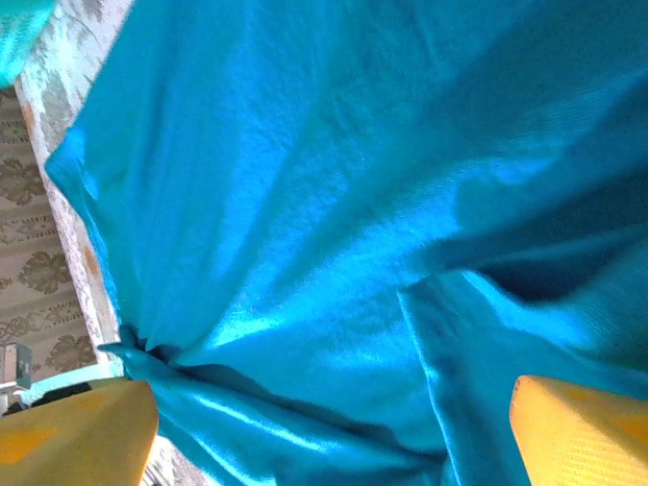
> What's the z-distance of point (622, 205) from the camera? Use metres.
0.087 metres.
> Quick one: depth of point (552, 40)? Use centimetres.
8.8 centimetres.
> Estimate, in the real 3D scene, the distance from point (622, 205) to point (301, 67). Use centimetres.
10.7 centimetres.
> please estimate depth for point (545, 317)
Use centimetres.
10.0 centimetres.
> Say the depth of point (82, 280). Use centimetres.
53.3 centimetres.
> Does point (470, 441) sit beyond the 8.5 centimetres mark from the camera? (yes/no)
Yes.
